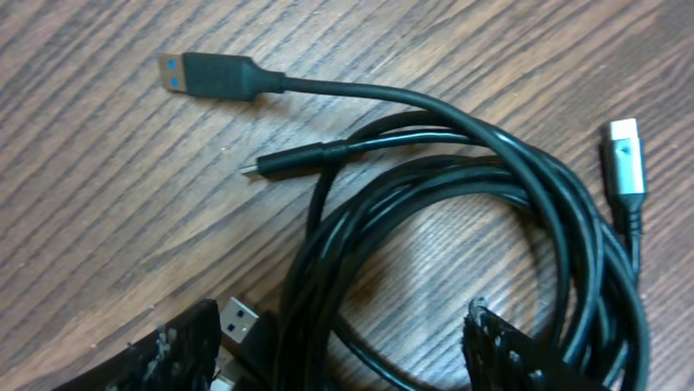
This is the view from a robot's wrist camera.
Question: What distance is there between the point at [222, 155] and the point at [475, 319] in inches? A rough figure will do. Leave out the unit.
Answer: 4

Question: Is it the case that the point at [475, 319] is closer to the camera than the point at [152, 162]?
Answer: Yep.

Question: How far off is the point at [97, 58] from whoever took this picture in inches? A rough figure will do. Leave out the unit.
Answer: 5

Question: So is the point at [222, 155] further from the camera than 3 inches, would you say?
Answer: Yep.

